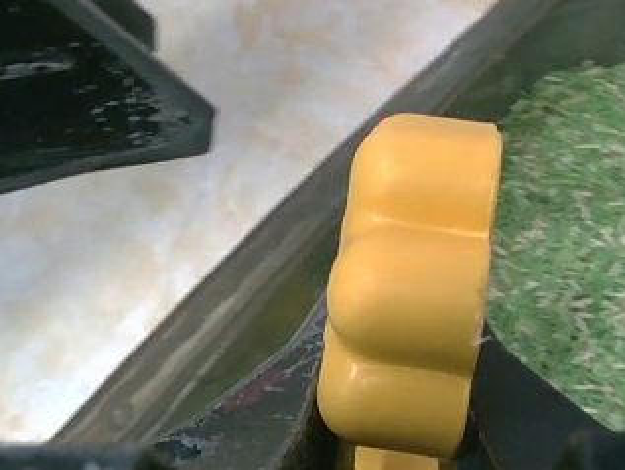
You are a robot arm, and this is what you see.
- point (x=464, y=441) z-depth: 9 cm
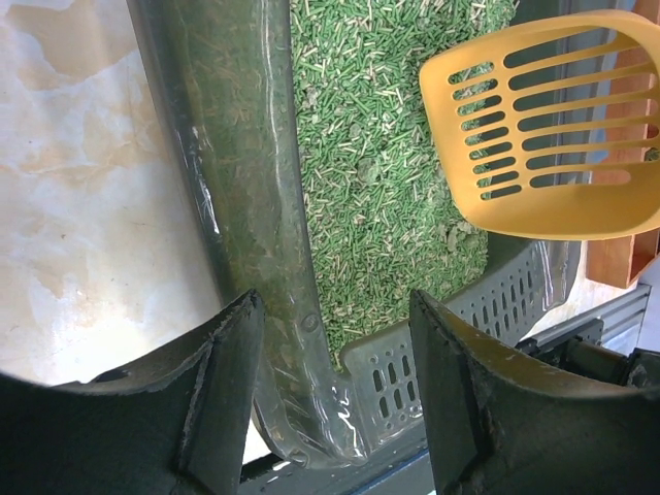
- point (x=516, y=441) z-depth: 6 cm
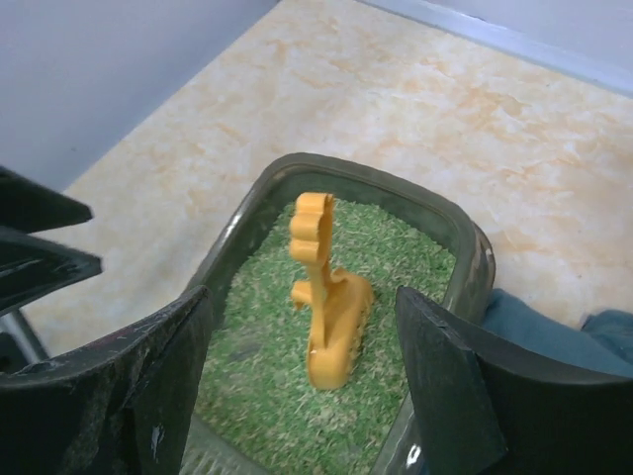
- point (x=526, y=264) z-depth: 40 cm
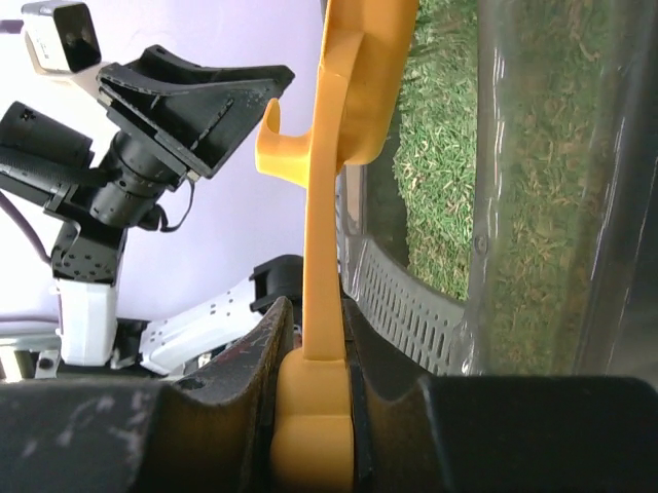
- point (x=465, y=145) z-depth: 28 cm
